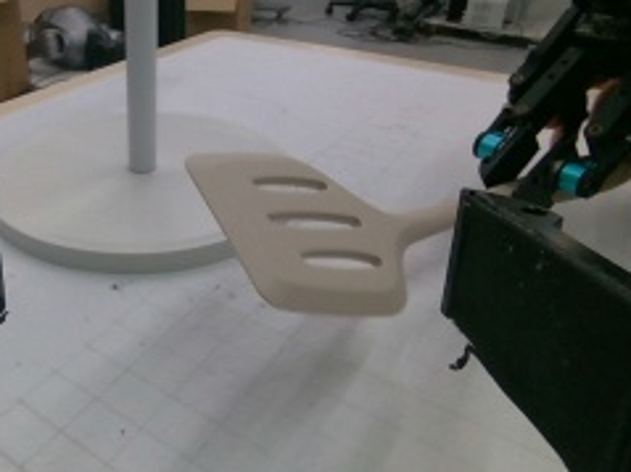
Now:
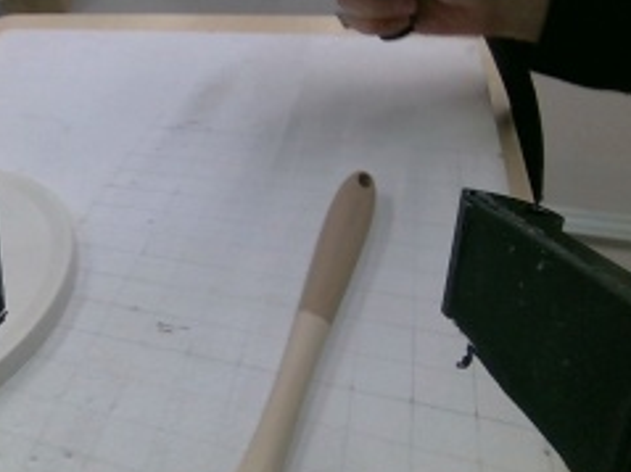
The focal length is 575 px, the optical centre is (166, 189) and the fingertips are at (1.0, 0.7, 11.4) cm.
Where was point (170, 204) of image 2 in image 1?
[379, 176]
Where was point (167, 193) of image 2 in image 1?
[377, 169]
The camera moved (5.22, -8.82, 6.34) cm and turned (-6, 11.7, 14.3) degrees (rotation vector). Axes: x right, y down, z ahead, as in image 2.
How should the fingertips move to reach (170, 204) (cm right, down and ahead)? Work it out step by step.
Same point in image 1: (379, 176)
Lens distortion: small
Corrected for the turn = (379, 176) rotated by (6, -11.7, -14.3) degrees = (239, 82)
Shift in y = 82 − 204 = -122 px
Pixels from centre = 82 − 189 = -107 px
Depth = (focal length × move down − pixels from centre × move ahead) ÷ shift = (575 × (-8.82) − (-107) × 6.34) ÷ (-122) = (-5071.5 − (-678.38)) ÷ (-122) = -4393.12 ÷ (-122) = 36.0 cm
Right of the camera = (x − centre x) × depth ÷ focal length = (170 − 166) × 36.0 ÷ 575 = 0.3 cm
Down from the camera = (y − centre y) × depth ÷ focal length = (204 − 189) × 36.0 ÷ 575 = 0.9 cm
From the fingertips = (right, down, depth) − fingertips = (0.3, 0.9, 36.0) − (1.0, 0.7, 11.4) = (-0.7, 0.2, 24.6) cm
Would the fingertips close on that exact spot? no
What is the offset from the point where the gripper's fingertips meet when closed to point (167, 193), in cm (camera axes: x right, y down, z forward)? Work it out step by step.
Same point in image 1: (377, 169)
Lens distortion: small
Corrected for the turn = (377, 169) rotated by (6, -11.7, -14.3) degrees = (236, 76)
Shift in y = 76 − 193 = -117 px
Pixels from centre = 76 − 189 = -113 px
Depth = (focal length × move down − pixels from centre × move ahead) ÷ shift = (575 × (-8.82) − (-113) × 6.34) ÷ (-117) = (-5071.5 − (-716.42)) ÷ (-117) = -4355.08 ÷ (-117) = 37.2 cm
Right of the camera = (x − centre x) × depth ÷ focal length = (167 − 166) × 37.2 ÷ 575 = 0.1 cm
Down from the camera = (y − centre y) × depth ÷ focal length = (193 − 189) × 37.2 ÷ 575 = 0.3 cm
From the fingertips = (right, down, depth) − fingertips = (0.1, 0.3, 37.2) − (1.0, 0.7, 11.4) = (-0.9, -0.4, 25.8) cm
Would the fingertips close on that exact spot? no
